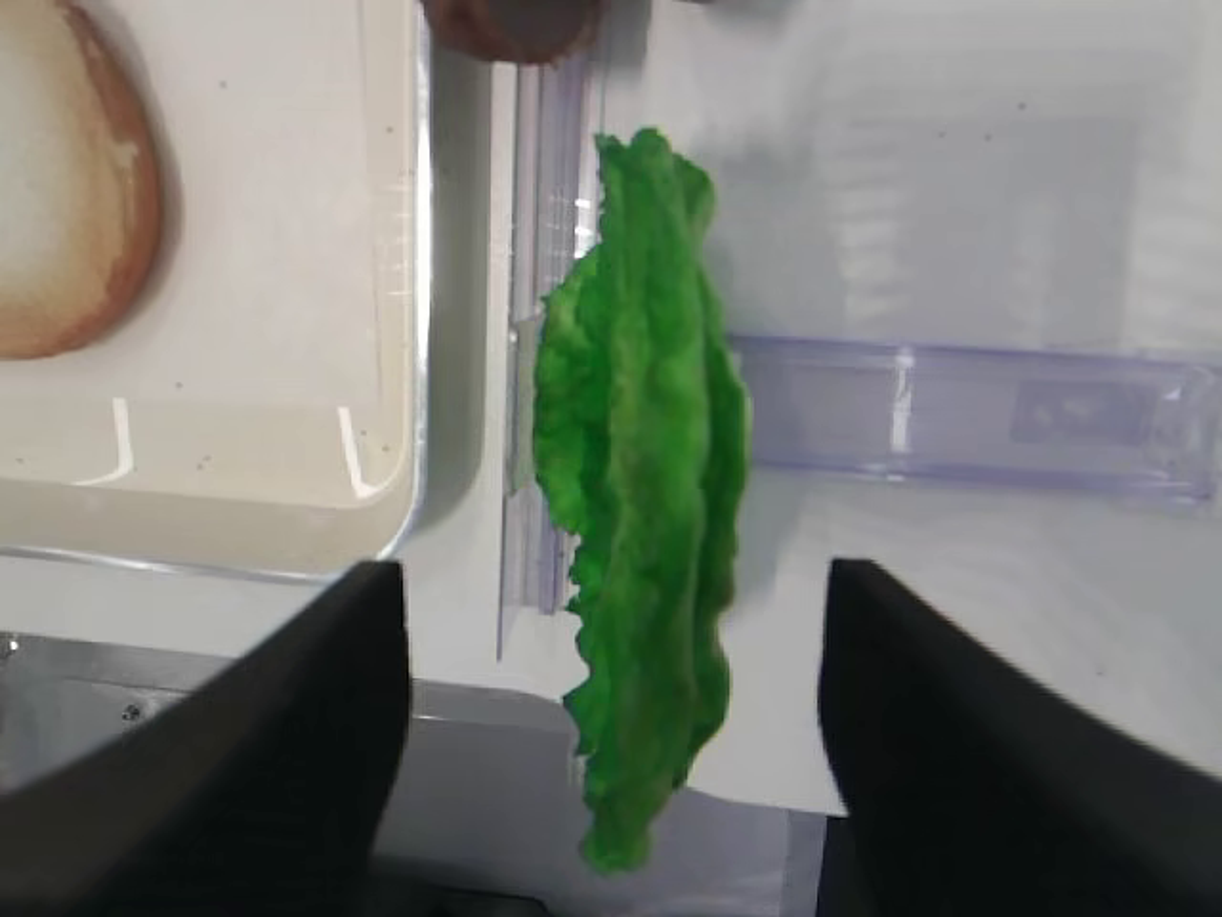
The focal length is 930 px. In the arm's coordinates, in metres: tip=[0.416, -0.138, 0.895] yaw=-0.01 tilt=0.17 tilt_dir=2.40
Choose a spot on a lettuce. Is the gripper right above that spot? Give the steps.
Lettuce: at (638, 390)
Spot straight below the gripper: (626, 569)
Error right in the image ~ 0.001 m
Error up in the image ~ 0.025 m
Image right, in the arm's axes = (cos(yaw), sin(yaw)) = (cos(-0.01), sin(-0.01)) = (1.000, -0.010)
Image up, in the arm's axes = (-sin(yaw), cos(yaw)) = (0.010, 1.000)
Move = error right * image right + error up * image up = 0.001 * (1.000, -0.010) + 0.025 * (0.010, 1.000) = (0.001, 0.025) m
New position = tip + move = (0.416, -0.138) + (0.001, 0.025) = (0.417, -0.113) m
Length of the move = sqrt(0.001**2 + 0.025**2) = 0.025 m
Lined up (within 0.02 m)? 0.025 >= 0.02, so no
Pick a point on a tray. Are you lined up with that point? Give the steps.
Tray: at (239, 430)
Spot straight below the gripper: (626, 569)
Error right in the image ~ -0.113 m
Error up in the image ~ -0.010 m (as if seen from straight overhead; perspective puts the point's pixel above the landing spot)
Image right, in the arm's axes = (cos(yaw), sin(yaw)) = (cos(-0.01), sin(-0.01)) = (1.000, -0.010)
Image up, in the arm's axes = (-sin(yaw), cos(yaw)) = (0.010, 1.000)
Move = error right * image right + error up * image up = -0.113 * (1.000, -0.010) + (-0.010) * (0.010, 1.000) = (-0.113, -0.009) m
New position = tip + move = (0.416, -0.138) + (-0.113, -0.009) = (0.303, -0.147) m
Length of the move = sqrt((-0.113)**2 + (-0.009)**2) = 0.113 m
Lined up (within 0.02 m)? 0.113 >= 0.02, so no
